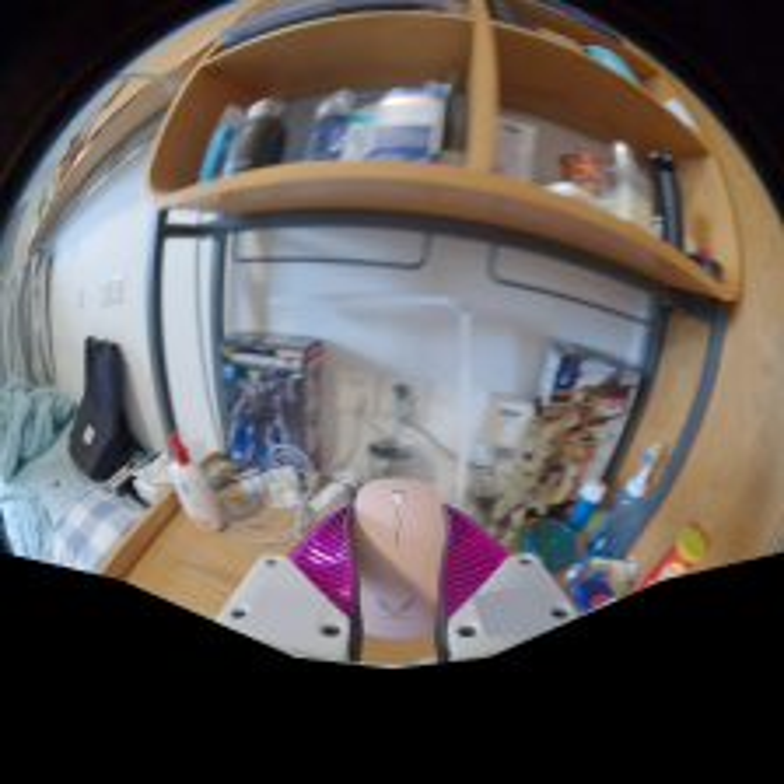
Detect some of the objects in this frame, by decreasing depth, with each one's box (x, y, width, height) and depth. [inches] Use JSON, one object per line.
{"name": "white cable", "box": [228, 444, 90, 98], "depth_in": 23.4}
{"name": "model kit box", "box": [220, 332, 102, 137], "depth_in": 21.2}
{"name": "teal round container", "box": [522, 518, 56, 52], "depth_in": 19.4}
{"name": "blue bottle", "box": [567, 480, 39, 52], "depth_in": 19.2}
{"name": "blue bottle", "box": [588, 444, 74, 116], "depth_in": 16.7}
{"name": "white bottle with red cap", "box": [172, 430, 52, 102], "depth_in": 16.3}

